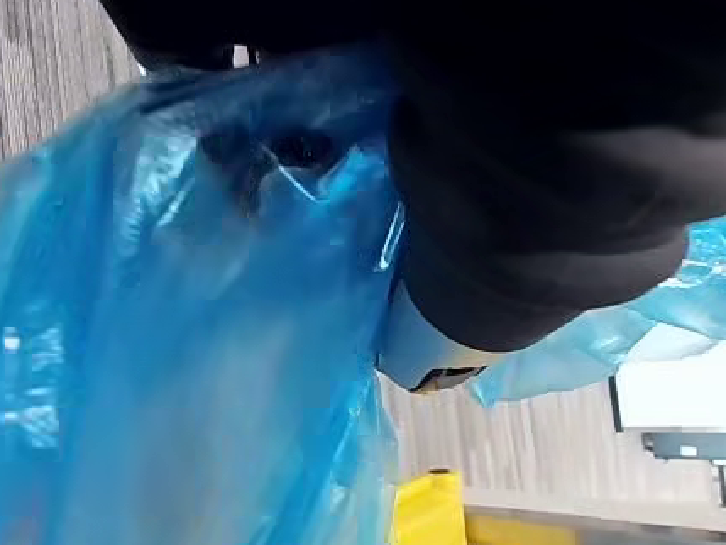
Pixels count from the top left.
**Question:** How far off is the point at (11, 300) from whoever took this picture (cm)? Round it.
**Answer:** 14 centimetres

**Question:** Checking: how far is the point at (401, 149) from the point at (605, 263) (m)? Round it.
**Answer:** 0.04 metres

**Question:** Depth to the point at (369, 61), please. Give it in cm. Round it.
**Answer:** 9 centimetres

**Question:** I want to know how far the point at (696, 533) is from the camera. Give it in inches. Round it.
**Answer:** 15 inches

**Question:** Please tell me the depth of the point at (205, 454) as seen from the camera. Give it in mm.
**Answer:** 117 millimetres

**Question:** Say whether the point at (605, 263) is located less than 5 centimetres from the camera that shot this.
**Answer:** no

